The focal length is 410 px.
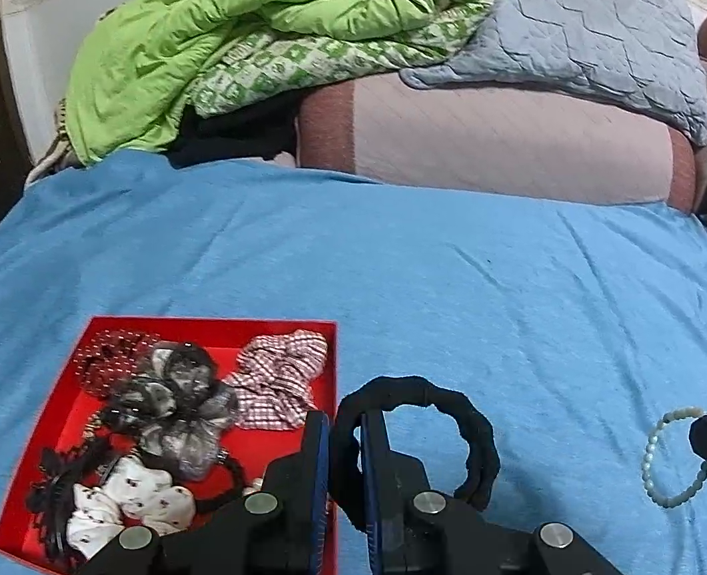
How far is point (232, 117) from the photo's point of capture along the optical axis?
65.9cm

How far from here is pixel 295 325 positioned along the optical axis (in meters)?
0.34

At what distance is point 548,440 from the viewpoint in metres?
0.28

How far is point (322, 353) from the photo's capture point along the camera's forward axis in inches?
12.79

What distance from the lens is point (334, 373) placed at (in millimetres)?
297

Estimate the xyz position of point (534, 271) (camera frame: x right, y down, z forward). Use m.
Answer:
(0.217, -0.022, 0.458)

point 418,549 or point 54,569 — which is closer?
point 418,549

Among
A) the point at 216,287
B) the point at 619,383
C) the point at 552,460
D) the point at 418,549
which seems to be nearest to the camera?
the point at 418,549

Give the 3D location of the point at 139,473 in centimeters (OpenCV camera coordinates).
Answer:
(-13.3, 11.3, 20.9)

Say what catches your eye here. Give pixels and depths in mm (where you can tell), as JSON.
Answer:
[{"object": "checked scrunchie", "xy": [282, 378], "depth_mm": 290}, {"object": "white dotted scrunchie", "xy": [129, 498], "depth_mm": 200}, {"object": "black hair tie", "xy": [416, 445]}, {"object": "grey flower clip", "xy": [179, 405], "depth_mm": 240}, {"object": "pale bead bracelet", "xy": [676, 458]}]

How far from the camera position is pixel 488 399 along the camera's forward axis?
1.038 feet

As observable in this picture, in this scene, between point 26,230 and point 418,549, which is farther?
point 26,230

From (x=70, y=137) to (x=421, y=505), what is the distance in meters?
0.87

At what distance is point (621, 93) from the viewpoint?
0.56m

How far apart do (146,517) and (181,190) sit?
0.50m

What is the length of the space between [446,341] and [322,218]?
255mm

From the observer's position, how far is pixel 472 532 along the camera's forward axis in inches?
2.52

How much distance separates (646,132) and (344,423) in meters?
0.81
